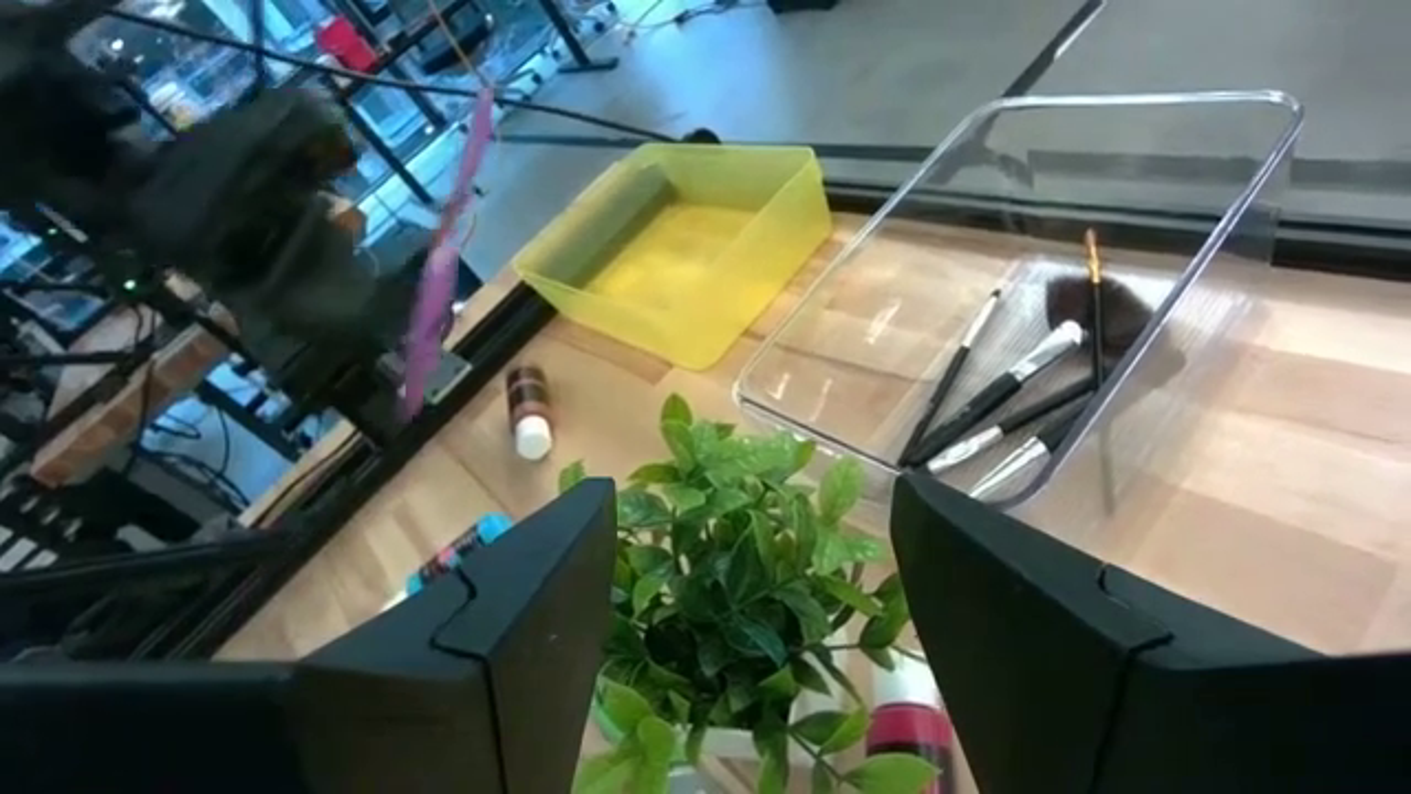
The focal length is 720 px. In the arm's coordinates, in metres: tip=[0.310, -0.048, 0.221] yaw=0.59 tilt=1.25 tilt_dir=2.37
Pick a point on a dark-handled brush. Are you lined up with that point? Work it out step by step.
Dark-handled brush: pixel (962, 451)
Spot straight below the gripper: below the image
Error right in the image ≈ 0.010 m
Error up in the image ≈ 0.186 m
Image right, in the arm's axes = (cos(yaw), sin(yaw)) = (cos(0.59), sin(0.59)) = (0.831, 0.556)
Image up, in the arm's axes = (-sin(yaw), cos(yaw)) = (-0.556, 0.831)
Move = error right · image right + error up · image up = 0.010 · (0.831, 0.556) + 0.186 · (-0.556, 0.831) = (-0.095, 0.160) m
Goal = tip + move = (0.310, -0.048) + (-0.095, 0.160) = (0.215, 0.112) m
Distance to move = √((-0.095)² + 0.160²) = 0.186 m
Lined up (within 0.02 m)? 0.186 ≥ 0.02, so no
